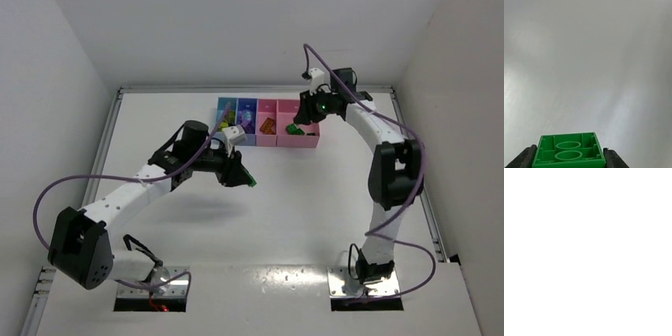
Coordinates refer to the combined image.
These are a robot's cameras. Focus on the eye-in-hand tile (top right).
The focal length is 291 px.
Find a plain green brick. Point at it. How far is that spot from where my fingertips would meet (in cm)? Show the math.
Where the fingertips would meet: pixel (571, 155), depth ≈ 14.9 cm
Plain green brick: pixel (568, 162), depth ≈ 12.2 cm
Ahead = object depth - fingertip depth = 12.2 - 14.9 = -2.7 cm
Right of the fingertips ≈ 0.0 cm
Down from the fingertips ≈ 0.0 cm
Total distance = sqrt(ahead^2 + right^2 + down^2) = sqrt((-2.7)^2 + 0.0^2 + 0.0^2) = 2.7 cm
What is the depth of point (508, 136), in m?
0.32
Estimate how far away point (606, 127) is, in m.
0.37
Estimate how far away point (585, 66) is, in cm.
37.5
